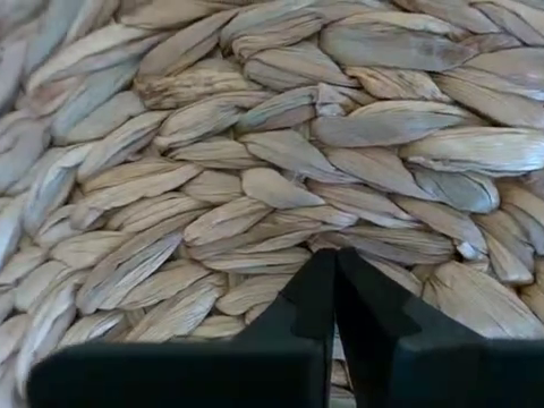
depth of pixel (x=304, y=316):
6.4 cm
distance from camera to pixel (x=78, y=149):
10.1 cm
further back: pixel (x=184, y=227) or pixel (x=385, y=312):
Pixel (x=184, y=227)
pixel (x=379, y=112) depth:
8.4 cm
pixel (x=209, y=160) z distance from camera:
9.4 cm
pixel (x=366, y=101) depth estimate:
8.5 cm
